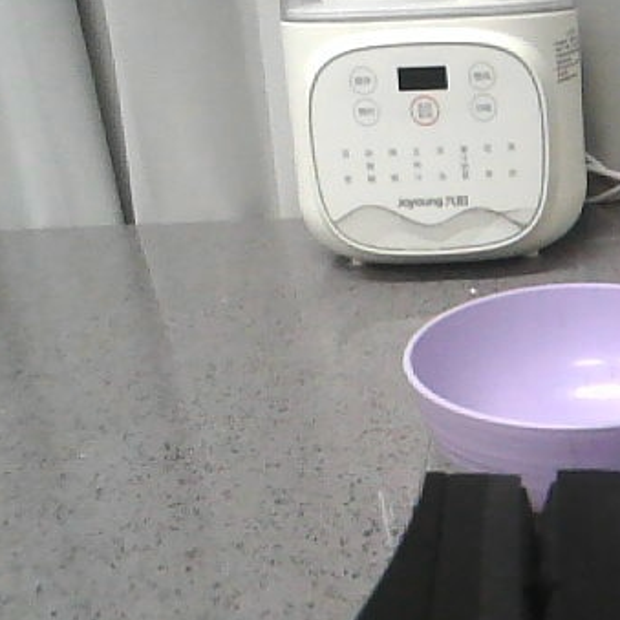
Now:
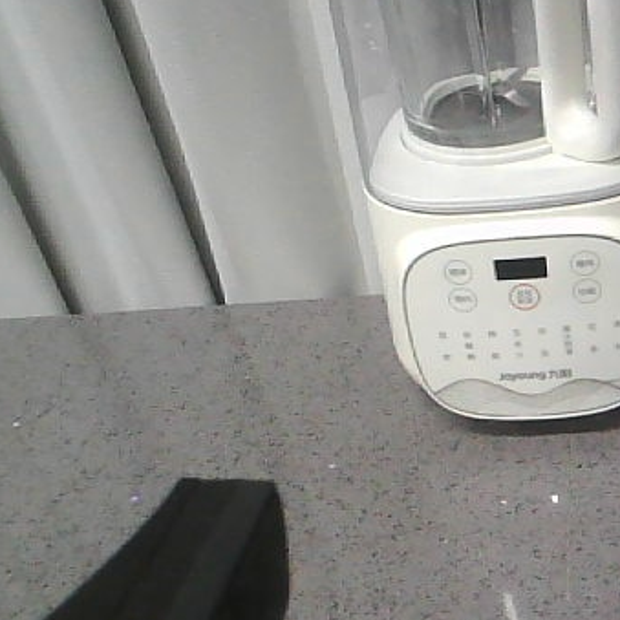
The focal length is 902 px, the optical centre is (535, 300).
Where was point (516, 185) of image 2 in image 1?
[422, 6]
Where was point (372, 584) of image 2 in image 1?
[250, 355]
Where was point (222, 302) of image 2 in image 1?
[131, 222]
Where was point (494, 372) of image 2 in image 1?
[393, 197]
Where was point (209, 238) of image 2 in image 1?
[124, 147]
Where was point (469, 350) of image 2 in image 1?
[369, 171]
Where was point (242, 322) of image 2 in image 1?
[146, 231]
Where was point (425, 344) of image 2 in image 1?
[327, 164]
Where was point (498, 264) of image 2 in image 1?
[401, 72]
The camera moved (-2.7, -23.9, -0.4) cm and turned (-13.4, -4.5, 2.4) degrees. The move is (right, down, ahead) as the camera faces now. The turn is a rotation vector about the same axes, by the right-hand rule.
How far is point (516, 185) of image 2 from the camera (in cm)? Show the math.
Match in image 1: (422, 6)
Lens distortion: small
Corrected for the turn = (422, 6) rotated by (13.4, 4.5, -2.4) degrees = (467, -244)
Disparity in y = -244 - 185 = -429 px
Pixels from centre = -244 - 300 = -544 px
Depth = (focal length · move down - pixels from centre · move ahead) / disparity = (902 · (-23.9) - (-544) · (-0.4)) / (-429) = (-21557.8 - 217.6) / (-429) = -21775.4 / (-429) = 50.8 cm
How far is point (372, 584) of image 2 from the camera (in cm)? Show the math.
Match in image 1: (250, 355)
Lens distortion: small
Corrected for the turn = (250, 355) rotated by (13.4, 4.5, -2.4) degrees = (322, 154)
Disparity in y = 154 - 584 = -430 px
Pixels from centre = 154 - 300 = -146 px
Depth = (focal length · move down - pixels from centre · move ahead) / disparity = (902 · (-23.9) - (-146) · (-0.4)) / (-430) = (-21557.8 - 58.4) / (-430) = -21616.2 / (-430) = 50.3 cm
